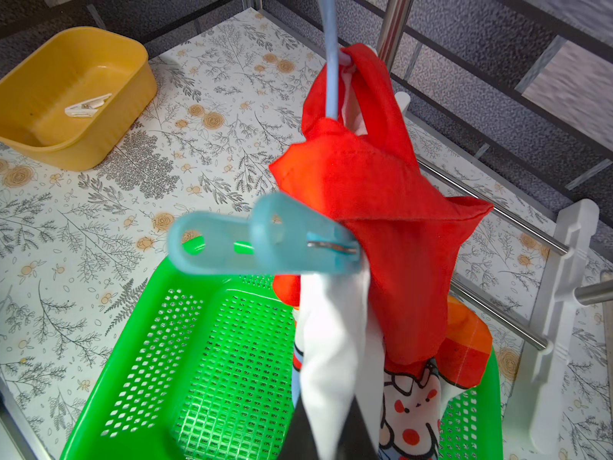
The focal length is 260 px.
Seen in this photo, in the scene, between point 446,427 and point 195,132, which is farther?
point 195,132

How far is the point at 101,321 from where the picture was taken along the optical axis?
1.170 feet

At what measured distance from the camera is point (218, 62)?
1.848 feet

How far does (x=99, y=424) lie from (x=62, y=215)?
0.311 m

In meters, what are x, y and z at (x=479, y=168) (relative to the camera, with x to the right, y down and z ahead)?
(0.350, -0.114, 0.495)

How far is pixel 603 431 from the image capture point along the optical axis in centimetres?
31.4

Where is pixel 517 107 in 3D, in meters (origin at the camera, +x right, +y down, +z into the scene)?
(0.361, -0.195, 0.416)

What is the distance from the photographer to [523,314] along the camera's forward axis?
1.222 ft

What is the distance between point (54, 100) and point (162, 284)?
0.446 m

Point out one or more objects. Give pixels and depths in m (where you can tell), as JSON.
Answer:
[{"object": "teal clothespin", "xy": [269, 243]}, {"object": "green tray", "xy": [210, 358], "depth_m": 0.338}, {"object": "white clothespin", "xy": [87, 107], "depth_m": 0.482}, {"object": "yellow bin", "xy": [59, 95], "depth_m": 0.494}, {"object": "jacket", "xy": [389, 198]}]

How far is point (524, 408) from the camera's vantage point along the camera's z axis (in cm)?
29.9

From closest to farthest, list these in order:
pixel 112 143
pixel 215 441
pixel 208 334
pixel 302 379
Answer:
pixel 302 379
pixel 215 441
pixel 208 334
pixel 112 143

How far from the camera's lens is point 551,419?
282 mm

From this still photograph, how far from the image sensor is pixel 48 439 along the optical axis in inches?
12.06

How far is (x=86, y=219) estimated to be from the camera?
0.412 metres

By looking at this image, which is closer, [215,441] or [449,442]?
[449,442]

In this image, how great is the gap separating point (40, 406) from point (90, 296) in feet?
0.391

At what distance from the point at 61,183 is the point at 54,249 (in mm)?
106
